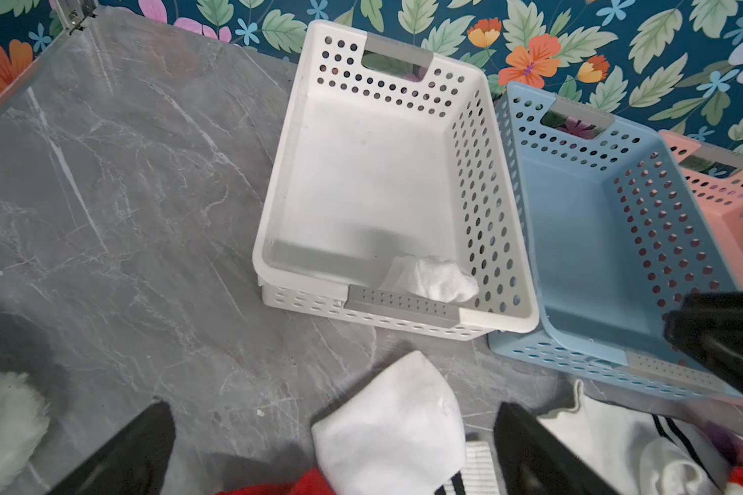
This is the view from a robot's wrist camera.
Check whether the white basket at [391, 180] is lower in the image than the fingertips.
no
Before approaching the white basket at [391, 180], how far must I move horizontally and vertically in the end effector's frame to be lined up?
right by 5.8cm, then down by 3.7cm
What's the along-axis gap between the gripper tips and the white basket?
30.2cm
